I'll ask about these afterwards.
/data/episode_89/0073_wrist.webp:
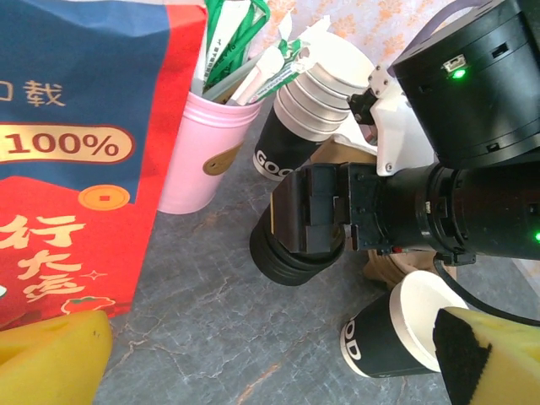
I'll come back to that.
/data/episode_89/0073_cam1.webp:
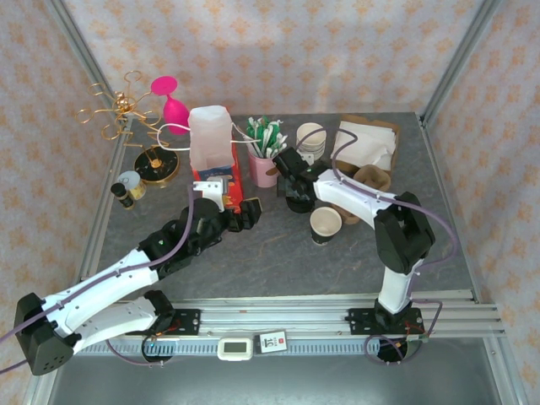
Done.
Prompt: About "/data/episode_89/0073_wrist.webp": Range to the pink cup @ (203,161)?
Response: approximately 11.9 inches

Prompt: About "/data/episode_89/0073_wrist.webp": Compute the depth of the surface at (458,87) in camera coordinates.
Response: approximately 5.4 inches

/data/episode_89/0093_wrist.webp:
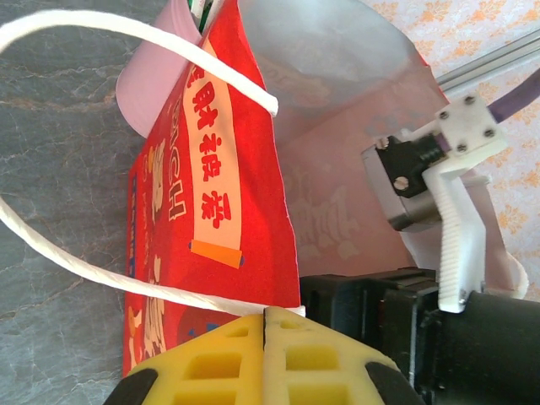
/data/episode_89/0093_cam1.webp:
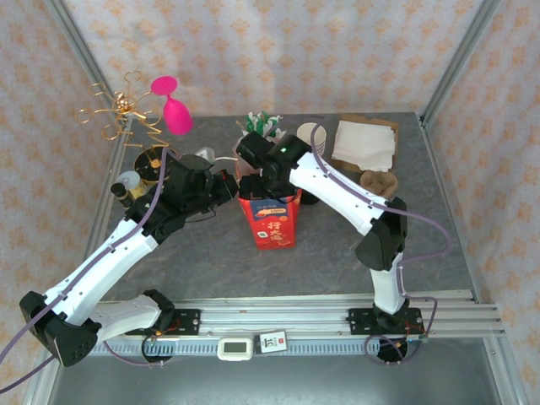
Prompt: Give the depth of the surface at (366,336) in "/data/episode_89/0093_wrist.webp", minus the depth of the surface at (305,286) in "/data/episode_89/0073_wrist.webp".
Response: -10.7 inches

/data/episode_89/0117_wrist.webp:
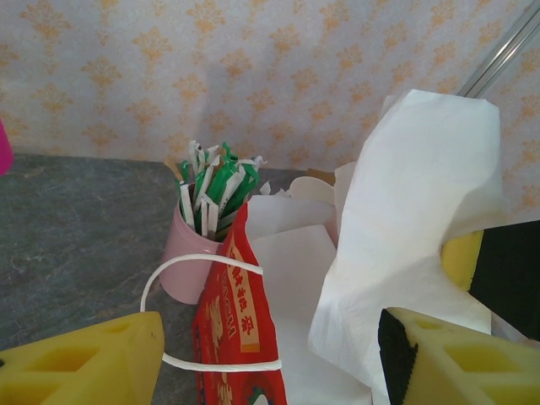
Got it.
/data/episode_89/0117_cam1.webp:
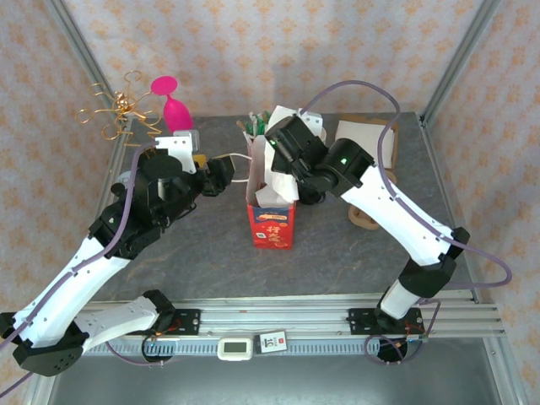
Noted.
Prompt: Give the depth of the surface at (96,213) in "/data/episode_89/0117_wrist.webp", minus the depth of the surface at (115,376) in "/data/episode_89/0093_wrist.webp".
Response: 9.5 inches

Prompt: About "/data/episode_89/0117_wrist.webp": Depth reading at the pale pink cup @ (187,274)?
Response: approximately 17.3 inches

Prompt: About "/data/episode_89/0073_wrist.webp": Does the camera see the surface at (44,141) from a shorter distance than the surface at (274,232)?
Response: yep

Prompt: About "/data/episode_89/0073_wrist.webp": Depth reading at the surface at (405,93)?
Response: approximately 6.2 inches

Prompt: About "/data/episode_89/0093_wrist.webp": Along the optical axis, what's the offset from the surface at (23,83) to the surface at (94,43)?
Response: approximately 1.9 inches

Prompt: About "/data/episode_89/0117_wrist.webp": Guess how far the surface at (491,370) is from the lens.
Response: approximately 2.6 inches

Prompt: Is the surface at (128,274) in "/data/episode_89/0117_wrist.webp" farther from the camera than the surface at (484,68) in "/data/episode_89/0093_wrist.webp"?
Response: nope

